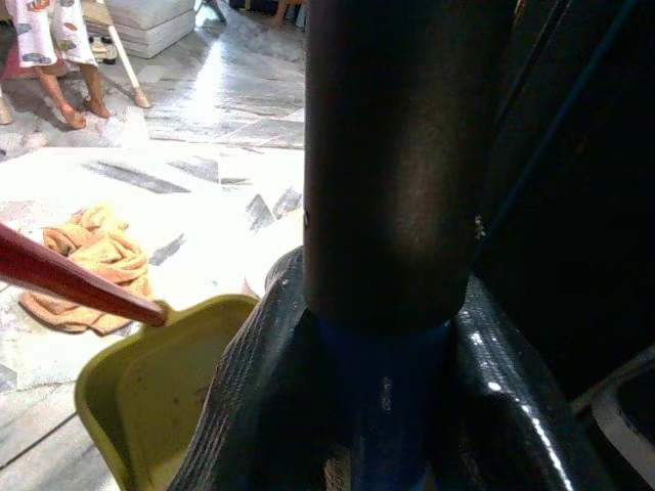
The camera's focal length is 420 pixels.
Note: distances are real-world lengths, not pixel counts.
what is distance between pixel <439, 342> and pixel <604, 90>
I get 0.422 m.
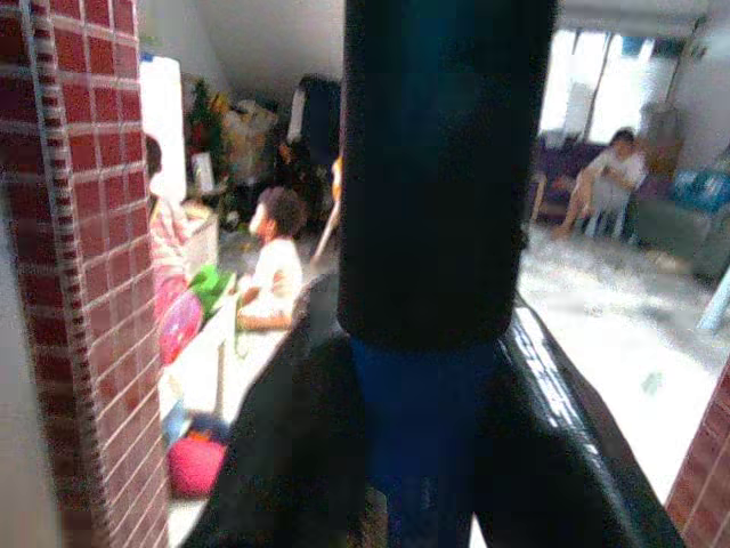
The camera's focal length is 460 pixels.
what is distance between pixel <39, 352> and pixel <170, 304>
I get 0.393 m.
